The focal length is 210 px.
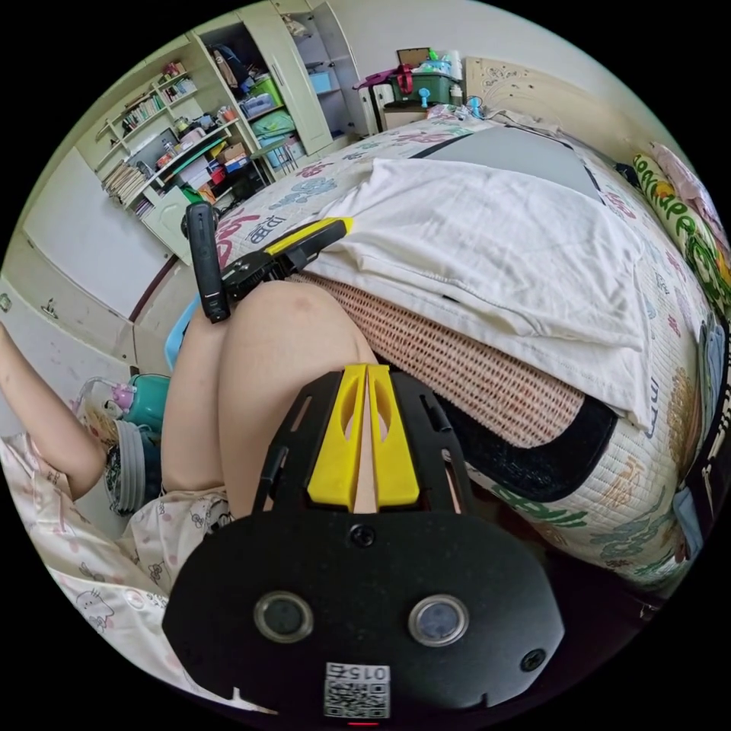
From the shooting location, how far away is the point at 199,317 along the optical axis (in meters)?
0.241

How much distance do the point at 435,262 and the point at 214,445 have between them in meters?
0.350

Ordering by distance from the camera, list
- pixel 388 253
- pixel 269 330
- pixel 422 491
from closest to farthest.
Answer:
pixel 422 491
pixel 269 330
pixel 388 253

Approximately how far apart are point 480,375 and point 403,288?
13.0 centimetres

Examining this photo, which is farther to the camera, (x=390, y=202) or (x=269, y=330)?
(x=390, y=202)

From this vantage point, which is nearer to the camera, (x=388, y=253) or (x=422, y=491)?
(x=422, y=491)

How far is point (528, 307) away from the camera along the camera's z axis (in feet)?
0.618

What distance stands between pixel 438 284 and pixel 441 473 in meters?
0.215

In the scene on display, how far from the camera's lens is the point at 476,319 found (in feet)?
0.657

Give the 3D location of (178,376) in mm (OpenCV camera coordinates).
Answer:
(-253, 2, 225)

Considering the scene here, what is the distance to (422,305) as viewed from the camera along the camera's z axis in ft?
0.737

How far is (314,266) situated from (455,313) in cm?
21.8

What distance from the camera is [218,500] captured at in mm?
199

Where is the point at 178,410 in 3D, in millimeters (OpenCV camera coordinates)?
(-242, 45, 212)

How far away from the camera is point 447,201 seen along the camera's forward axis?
262 millimetres

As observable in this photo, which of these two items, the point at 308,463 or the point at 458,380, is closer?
the point at 308,463

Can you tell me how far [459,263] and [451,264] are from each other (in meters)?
0.012

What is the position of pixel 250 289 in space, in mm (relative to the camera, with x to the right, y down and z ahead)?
(-138, -102, 225)

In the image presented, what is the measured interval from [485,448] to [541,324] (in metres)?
0.141

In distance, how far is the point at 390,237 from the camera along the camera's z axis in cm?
25.8

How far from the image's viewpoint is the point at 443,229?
24.8cm

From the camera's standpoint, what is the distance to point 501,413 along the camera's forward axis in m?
0.196

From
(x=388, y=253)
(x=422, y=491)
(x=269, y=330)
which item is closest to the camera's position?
(x=422, y=491)
